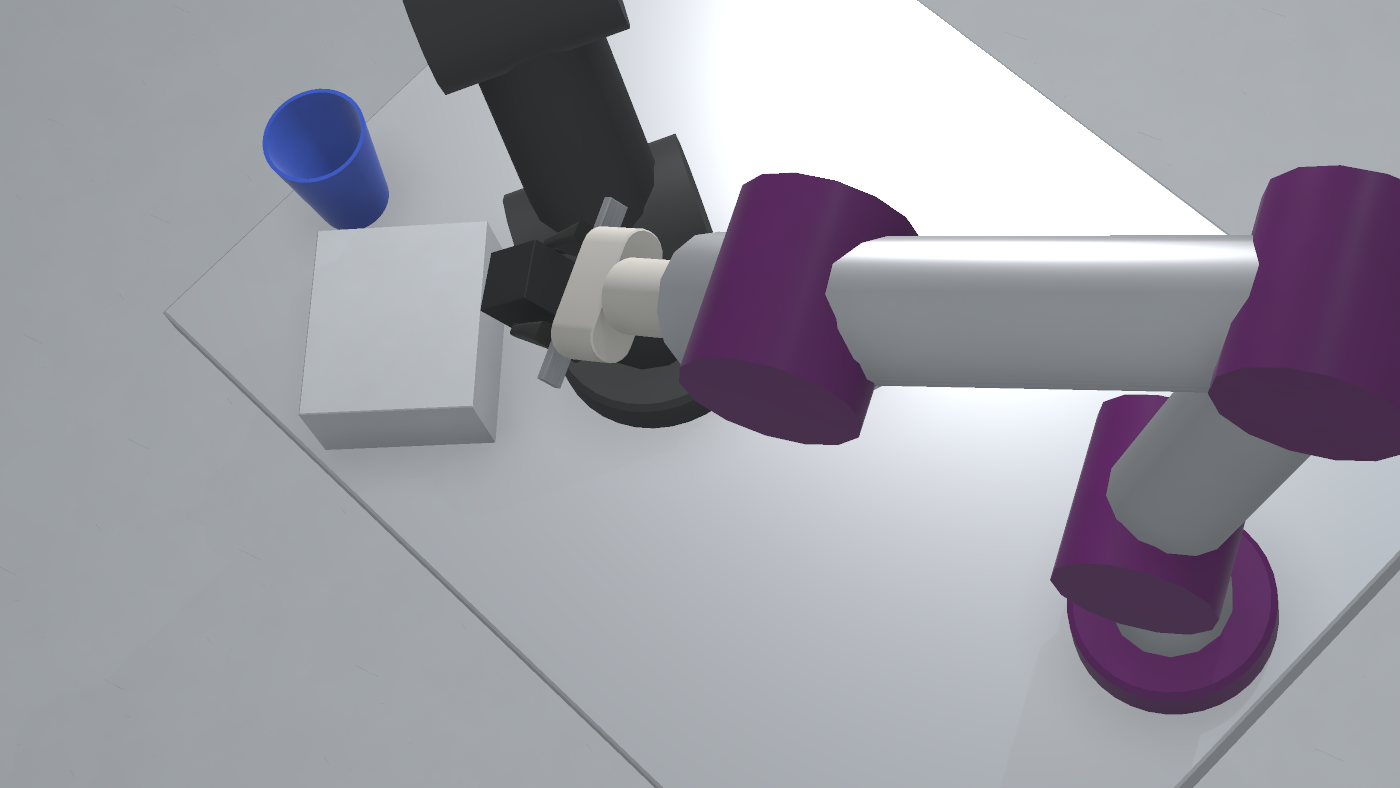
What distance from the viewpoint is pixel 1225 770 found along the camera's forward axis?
2.53 m

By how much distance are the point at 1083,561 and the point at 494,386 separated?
513 millimetres

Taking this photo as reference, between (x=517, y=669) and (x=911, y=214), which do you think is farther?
(x=517, y=669)

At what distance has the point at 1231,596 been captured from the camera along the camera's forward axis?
1880 millimetres

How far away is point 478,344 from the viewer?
2.05 meters

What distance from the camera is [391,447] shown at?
2.09m

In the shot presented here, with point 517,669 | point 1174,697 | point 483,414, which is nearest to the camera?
point 1174,697

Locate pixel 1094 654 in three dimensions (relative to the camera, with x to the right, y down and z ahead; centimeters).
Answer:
(24.6, 16.2, 189.4)

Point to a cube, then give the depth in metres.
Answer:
(525, 283), 1.727 metres

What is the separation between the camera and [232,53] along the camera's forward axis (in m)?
3.03

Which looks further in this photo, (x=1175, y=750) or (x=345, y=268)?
(x=345, y=268)

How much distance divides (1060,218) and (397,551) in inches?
35.95

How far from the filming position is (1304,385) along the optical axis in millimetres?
1413

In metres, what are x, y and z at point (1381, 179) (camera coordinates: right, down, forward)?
(0.321, -0.101, 1.431)

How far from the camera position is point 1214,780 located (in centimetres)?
253.0

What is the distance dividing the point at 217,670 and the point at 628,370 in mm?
854

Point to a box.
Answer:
(402, 338)

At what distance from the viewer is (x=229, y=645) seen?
108.71 inches

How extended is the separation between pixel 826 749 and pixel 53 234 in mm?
1323
